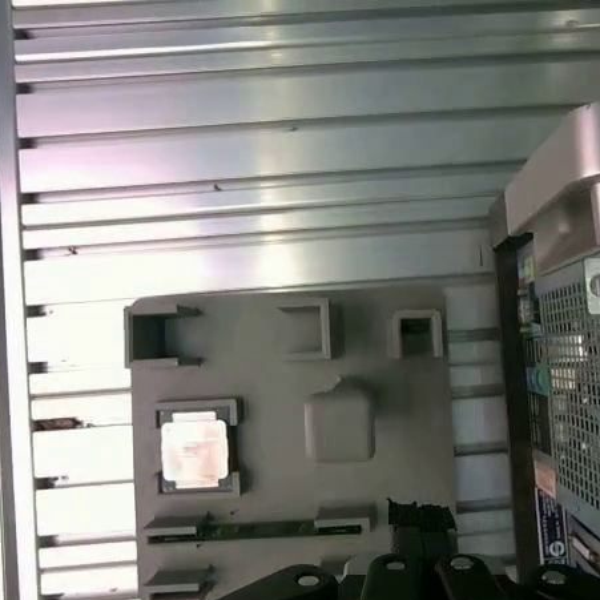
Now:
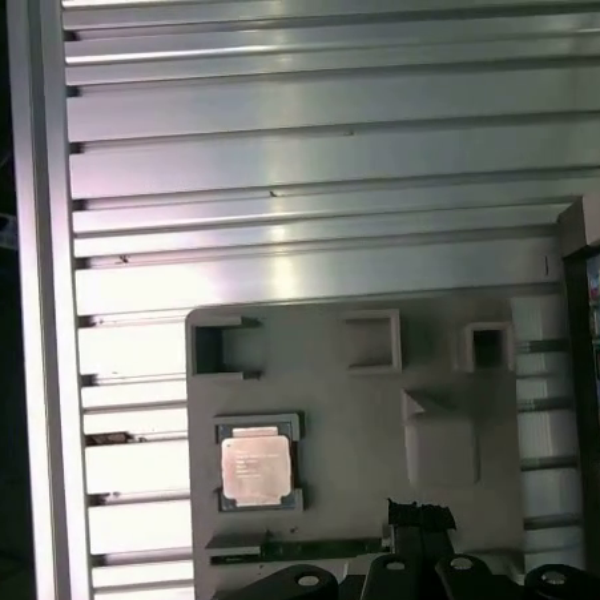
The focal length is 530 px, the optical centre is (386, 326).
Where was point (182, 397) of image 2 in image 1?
[128, 384]
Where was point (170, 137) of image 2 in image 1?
[117, 133]
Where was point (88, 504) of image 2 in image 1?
[36, 488]
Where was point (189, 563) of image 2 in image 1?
[133, 544]
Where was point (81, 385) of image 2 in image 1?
[30, 372]
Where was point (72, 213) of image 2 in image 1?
[21, 206]
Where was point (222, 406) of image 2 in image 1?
[164, 392]
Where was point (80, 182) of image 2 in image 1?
[30, 177]
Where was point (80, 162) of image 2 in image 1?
[30, 157]
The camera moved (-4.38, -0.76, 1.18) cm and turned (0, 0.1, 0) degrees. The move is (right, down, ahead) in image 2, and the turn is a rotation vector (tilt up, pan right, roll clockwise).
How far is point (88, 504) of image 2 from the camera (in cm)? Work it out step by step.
In image 1: (36, 488)
Lens distortion: small
With the camera's turn undone = (36, 488) rotated by (0, -0.1, 0) degrees = (35, 488)
Disparity in x = 35 - 88 = -53 px
Pixels from centre = 35 - 386 = -351 px
Depth = (focal length * move right - pixels from centre * move ahead) / disparity = (530 * (-4.38) - (-351) * 1.18) / (-53) = (-2321.4 - (-414.18)) / (-53) = -1907.22 / (-53) = 36.0 cm
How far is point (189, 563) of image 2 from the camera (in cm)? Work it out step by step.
In image 1: (133, 544)
Lens distortion: small
With the camera's turn undone = (133, 544) rotated by (0, -0.1, 0) degrees = (132, 544)
Disparity in x = 132 - 189 = -57 px
Pixels from centre = 132 - 386 = -254 px
Depth = (focal length * move right - pixels from centre * move ahead) / disparity = (530 * (-4.38) - (-254) * 1.18) / (-57) = (-2321.4 - (-299.72)) / (-57) = -2021.68 / (-57) = 35.5 cm
